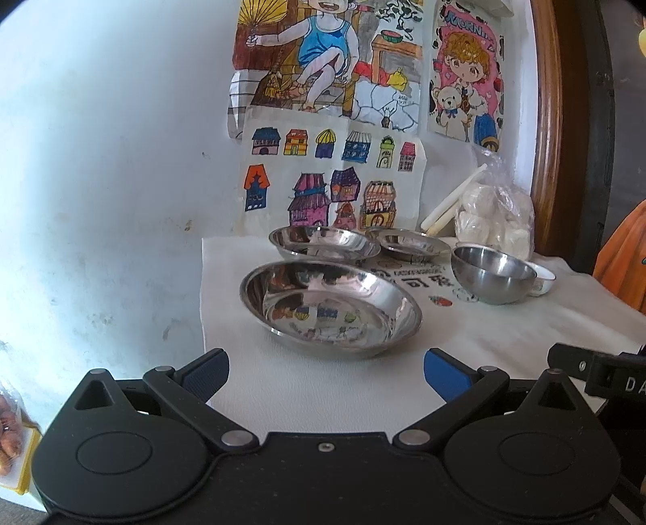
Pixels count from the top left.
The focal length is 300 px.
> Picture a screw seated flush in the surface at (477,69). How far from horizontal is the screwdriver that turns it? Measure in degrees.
1
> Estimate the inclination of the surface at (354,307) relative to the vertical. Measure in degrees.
86
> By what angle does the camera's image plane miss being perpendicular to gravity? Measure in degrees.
70
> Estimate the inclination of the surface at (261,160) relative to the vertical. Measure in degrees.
0
